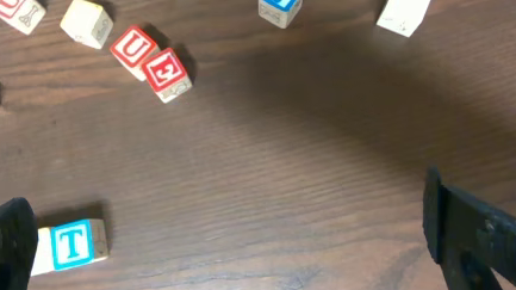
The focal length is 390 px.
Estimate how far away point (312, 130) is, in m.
0.321
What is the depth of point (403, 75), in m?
0.329
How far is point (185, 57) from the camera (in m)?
0.353
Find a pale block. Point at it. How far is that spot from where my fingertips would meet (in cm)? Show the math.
Where the fingertips would meet: pixel (223, 231), depth ≈ 9.5 cm
Pale block: pixel (401, 18), depth ≈ 32.1 cm
Ahead = object depth - fingertip depth = 32.1 - 9.5 = 22.6 cm
Right of the fingertips ≈ 14.8 cm
Down from the fingertips ≈ -9.3 cm
Straight-line distance = sqrt(ahead^2 + right^2 + down^2) = sqrt(22.6^2 + 14.8^2 + (-9.3)^2) = 28.6 cm
